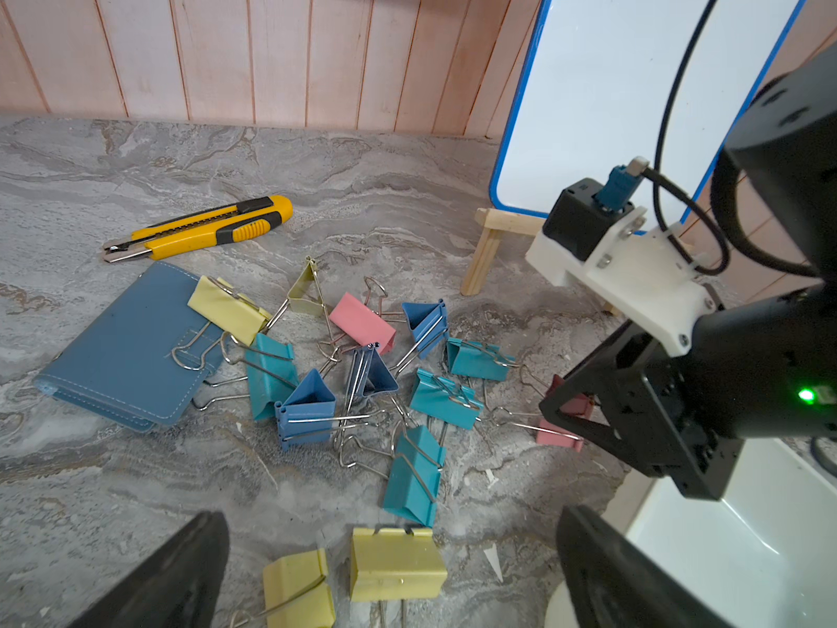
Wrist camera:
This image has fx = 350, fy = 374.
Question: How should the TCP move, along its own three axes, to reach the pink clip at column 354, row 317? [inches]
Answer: left by 1.2 inches; down by 1.3 inches; forward by 7.2 inches

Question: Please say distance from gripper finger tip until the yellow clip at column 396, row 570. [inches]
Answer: 4.8 inches

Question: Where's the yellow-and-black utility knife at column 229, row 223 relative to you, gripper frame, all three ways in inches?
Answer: left by 5.6 inches; up by 0.8 inches; forward by 9.6 inches

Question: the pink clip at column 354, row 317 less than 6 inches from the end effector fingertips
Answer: no

